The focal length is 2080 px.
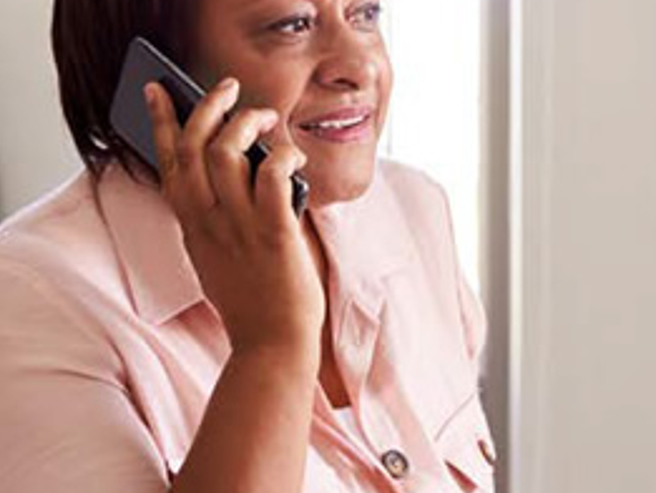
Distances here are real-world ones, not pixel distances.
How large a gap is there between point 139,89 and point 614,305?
1.20 metres

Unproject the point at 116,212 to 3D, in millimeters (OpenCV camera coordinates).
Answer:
(-152, -24, 1519)

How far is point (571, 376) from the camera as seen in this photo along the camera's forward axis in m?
2.61

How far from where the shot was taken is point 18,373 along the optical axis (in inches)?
54.3

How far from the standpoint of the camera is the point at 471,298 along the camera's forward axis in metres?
1.83

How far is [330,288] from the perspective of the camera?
165 centimetres

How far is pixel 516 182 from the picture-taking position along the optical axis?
8.89 feet

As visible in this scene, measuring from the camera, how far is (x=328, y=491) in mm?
1471

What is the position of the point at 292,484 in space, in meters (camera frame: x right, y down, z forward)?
(-0.02, 0.15, 1.33)

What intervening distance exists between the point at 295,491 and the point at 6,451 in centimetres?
19

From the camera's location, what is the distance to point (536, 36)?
8.73ft

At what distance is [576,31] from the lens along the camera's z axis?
263cm

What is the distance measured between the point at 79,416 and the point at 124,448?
0.04m

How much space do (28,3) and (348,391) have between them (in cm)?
164

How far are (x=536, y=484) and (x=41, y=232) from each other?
1.31 meters

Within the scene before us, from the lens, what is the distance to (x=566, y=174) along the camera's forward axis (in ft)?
8.61

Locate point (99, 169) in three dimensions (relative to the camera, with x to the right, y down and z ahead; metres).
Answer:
(-0.17, -0.06, 1.57)
